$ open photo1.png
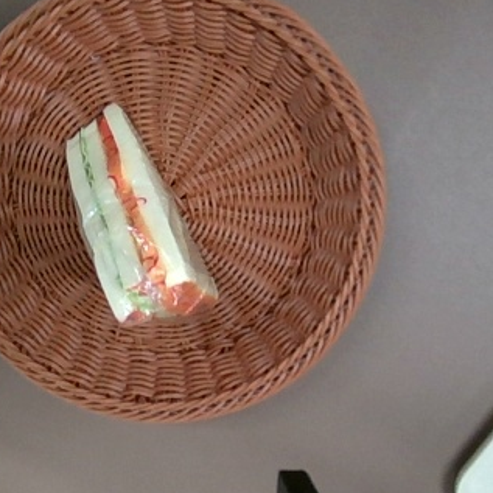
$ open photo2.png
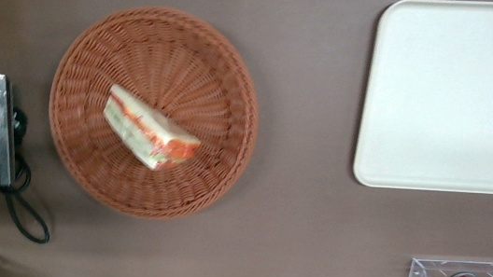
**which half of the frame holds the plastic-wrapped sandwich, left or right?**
Left

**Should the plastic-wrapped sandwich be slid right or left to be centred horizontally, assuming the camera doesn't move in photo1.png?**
Right

